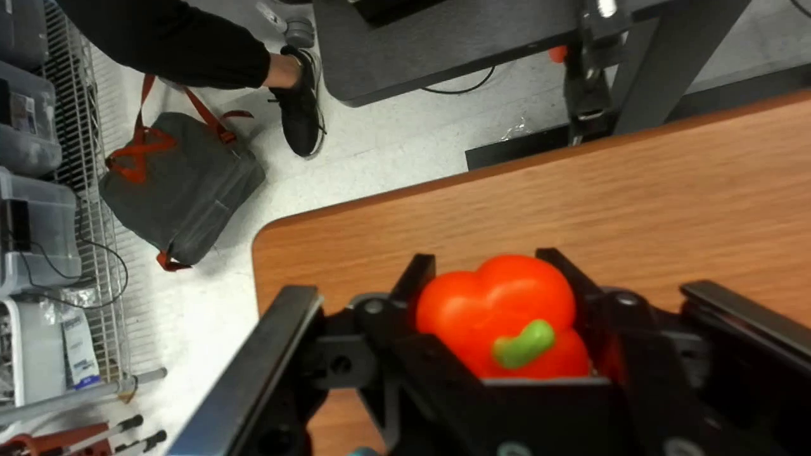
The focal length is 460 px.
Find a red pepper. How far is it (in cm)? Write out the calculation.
Pixel: (500, 304)
Edges: (416, 316), (574, 316)
Size in pixels = 574 − 416 = 158 px
True size ≈ 4.5 cm
Distance from the camera = focal length × true size ÷ size in pixels = 460 × 4.5 ÷ 158 = 13.1 cm
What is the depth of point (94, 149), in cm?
119.1
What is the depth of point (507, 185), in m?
0.221
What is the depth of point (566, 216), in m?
0.212
